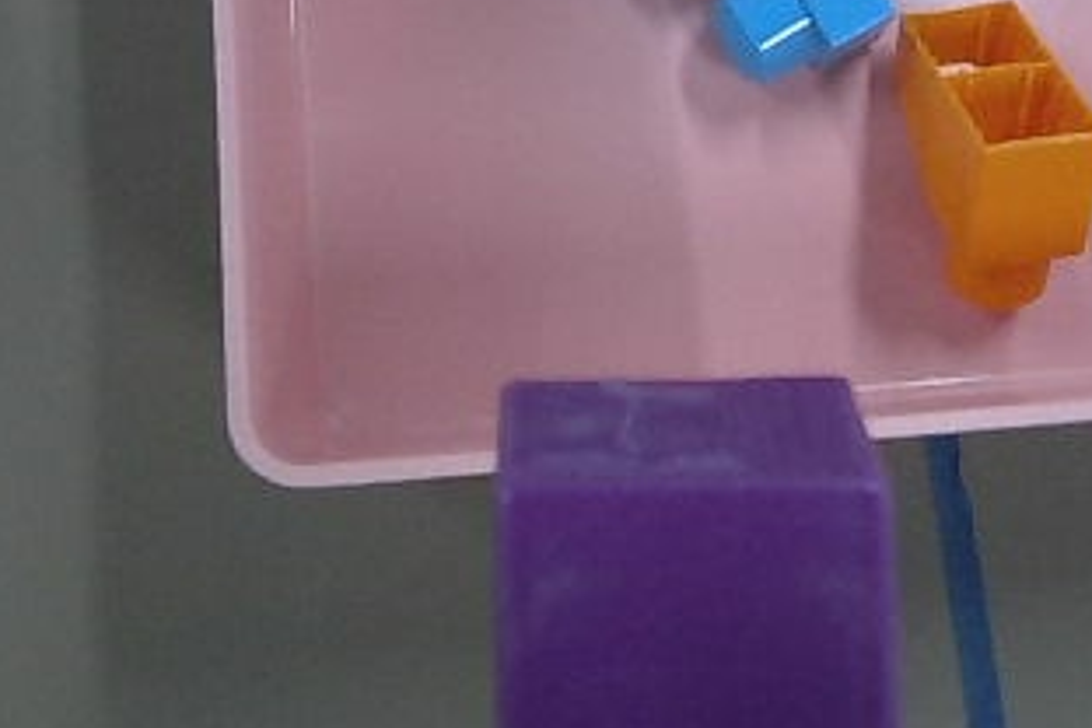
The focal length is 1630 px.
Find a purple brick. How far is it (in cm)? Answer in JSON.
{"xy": [705, 687], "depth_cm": 13.0}
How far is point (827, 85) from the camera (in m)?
0.438
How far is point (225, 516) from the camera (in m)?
0.409
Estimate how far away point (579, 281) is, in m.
0.424
